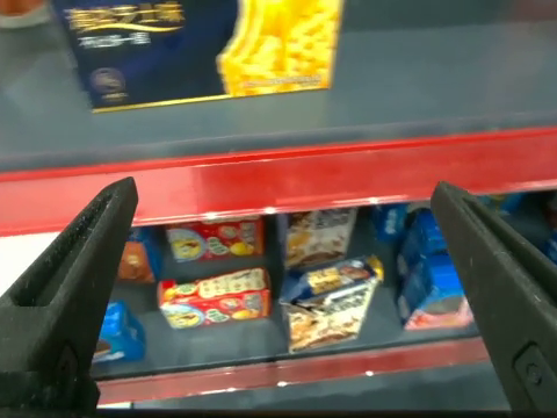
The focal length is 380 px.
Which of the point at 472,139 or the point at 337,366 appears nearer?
the point at 472,139

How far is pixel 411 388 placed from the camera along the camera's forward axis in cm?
57.7

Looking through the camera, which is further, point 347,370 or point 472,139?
point 347,370

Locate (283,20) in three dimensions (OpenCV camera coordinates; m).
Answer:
(0.003, -0.111, 0.223)

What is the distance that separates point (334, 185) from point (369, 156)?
0.027m

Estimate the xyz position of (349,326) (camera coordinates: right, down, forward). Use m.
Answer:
(0.097, 0.163, 0.527)

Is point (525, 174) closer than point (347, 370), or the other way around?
point (525, 174)

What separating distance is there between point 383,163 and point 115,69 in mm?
174

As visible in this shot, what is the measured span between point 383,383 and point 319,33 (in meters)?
0.518

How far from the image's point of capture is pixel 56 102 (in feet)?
0.810

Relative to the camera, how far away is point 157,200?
22.7 centimetres

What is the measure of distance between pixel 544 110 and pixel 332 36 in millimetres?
145

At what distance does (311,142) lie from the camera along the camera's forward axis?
0.237 m

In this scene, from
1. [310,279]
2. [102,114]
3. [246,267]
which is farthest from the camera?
[246,267]

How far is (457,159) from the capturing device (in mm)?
248

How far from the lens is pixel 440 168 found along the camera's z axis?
0.249 meters

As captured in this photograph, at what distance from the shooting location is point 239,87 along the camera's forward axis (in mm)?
250

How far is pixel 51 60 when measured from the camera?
0.280 metres

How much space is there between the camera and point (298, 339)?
51.8 cm

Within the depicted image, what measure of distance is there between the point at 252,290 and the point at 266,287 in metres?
0.021

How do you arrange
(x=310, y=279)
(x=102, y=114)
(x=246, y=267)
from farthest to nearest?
(x=246, y=267) → (x=310, y=279) → (x=102, y=114)

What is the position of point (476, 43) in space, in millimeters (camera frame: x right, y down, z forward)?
(155, -130, 308)

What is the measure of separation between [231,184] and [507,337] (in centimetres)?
16.8
